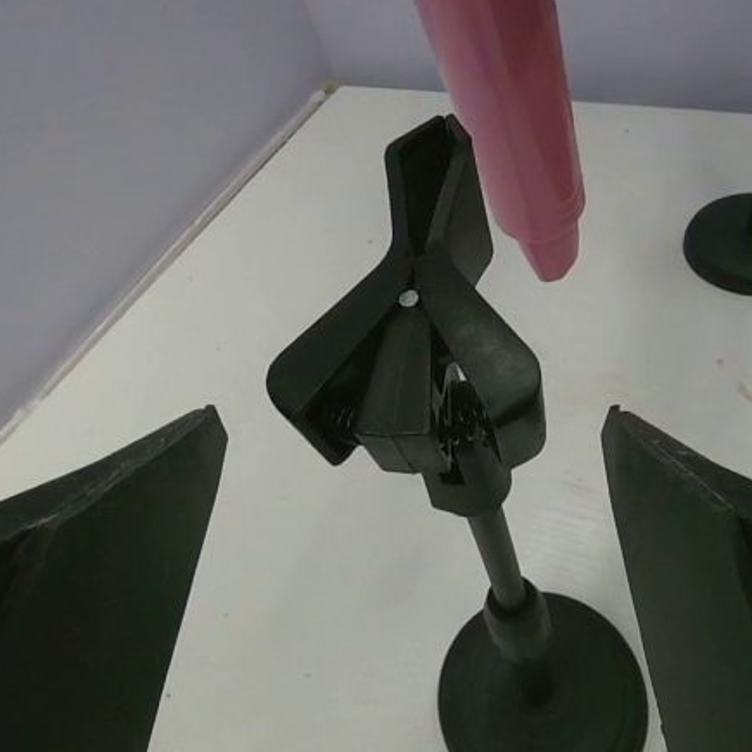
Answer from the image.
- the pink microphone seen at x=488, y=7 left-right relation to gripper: right
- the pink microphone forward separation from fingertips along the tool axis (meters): 0.08
